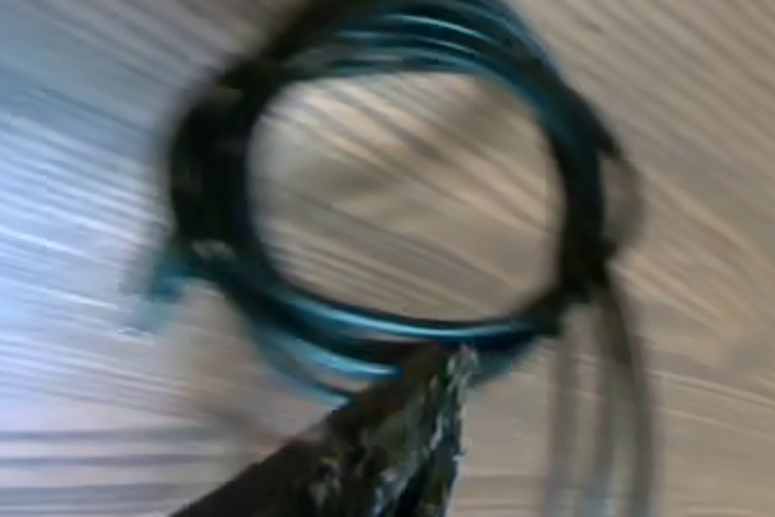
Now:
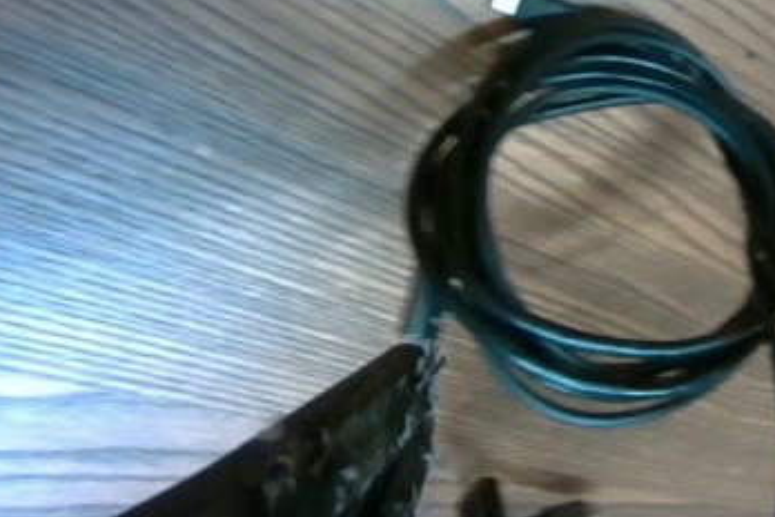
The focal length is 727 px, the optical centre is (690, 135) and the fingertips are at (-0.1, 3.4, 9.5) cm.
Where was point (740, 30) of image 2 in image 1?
[580, 0]
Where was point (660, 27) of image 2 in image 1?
out of view
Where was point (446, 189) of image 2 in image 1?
[213, 147]
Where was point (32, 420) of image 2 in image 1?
out of view
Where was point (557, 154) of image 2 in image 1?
[373, 112]
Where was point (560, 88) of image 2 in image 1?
[364, 45]
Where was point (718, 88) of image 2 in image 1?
[541, 66]
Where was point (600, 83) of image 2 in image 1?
[412, 45]
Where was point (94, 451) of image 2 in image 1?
out of view
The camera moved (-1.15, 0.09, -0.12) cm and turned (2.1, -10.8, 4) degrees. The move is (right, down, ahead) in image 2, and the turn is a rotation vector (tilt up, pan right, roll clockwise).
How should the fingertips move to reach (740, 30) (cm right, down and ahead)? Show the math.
In image 1: (580, 0)
Lens distortion: small
Corrected for the turn = (580, 0) rotated by (-2.1, 10.8, -4) degrees = (710, 32)
Shift in x = 710 - 740 = -30 px
Pixels from centre = 710 - 690 = 20 px
Depth = (focal length × move right - pixels from centre × move ahead) / shift = (727 × (-1.15) - 20 × (-0.12)) / (-30) = (-836.05 - (-2.4)) / (-30) = -833.65 / (-30) = 27.8 cm
Right of the camera = (x - centre x) × depth / focal length = (740 - 690) × 27.8 / 727 = 1.9 cm
Down from the camera = (y - centre y) × depth / focal length = (30 - 135) × 27.8 / 727 = -4.0 cm
From the fingertips = (right, down, depth) - fingertips = (1.9, -4.0, 27.8) - (-0.1, 3.4, 9.5) = (2.0, -7.4, 18.3) cm
Between the fingers? no
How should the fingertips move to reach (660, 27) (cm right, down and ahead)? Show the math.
In image 1: out of view, so can't triangulate
Depth ≈ 25.2 cm
Right of the camera = (x - centre x) × depth / focal length = (660 - 690) × 25.2 / 727 = -1.0 cm
Down from the camera = (y - centre y) × depth / focal length = (27 - 135) × 25.2 / 727 = -3.7 cm
From the fingertips = (right, down, depth) - fingertips = (-1.0, -3.7, 25.2) - (-0.1, 3.4, 9.5) = (-0.9, -7.1, 15.7) cm
Between the fingers? no
